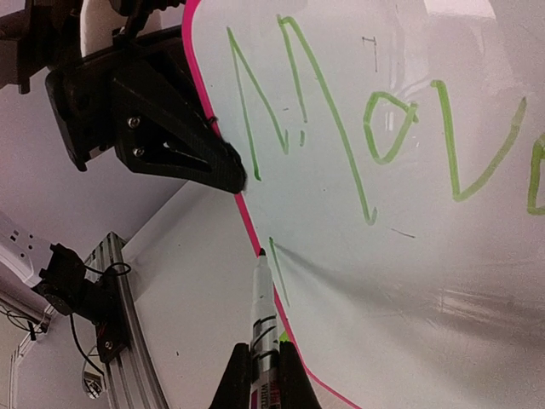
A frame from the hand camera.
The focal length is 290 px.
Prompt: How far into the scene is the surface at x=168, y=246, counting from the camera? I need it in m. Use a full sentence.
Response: In this image, the depth of the surface at x=168, y=246 is roughly 0.496 meters.

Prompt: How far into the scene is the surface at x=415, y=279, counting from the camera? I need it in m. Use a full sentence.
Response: In this image, the depth of the surface at x=415, y=279 is roughly 0.082 meters.

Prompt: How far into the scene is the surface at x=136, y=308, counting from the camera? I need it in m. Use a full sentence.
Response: In this image, the depth of the surface at x=136, y=308 is roughly 0.435 meters.

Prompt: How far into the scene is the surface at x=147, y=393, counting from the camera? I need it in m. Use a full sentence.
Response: In this image, the depth of the surface at x=147, y=393 is roughly 0.304 meters.

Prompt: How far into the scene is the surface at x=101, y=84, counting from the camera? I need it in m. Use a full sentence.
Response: In this image, the depth of the surface at x=101, y=84 is roughly 0.116 meters.

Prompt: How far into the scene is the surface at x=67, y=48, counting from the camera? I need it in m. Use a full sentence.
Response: In this image, the depth of the surface at x=67, y=48 is roughly 0.148 meters.

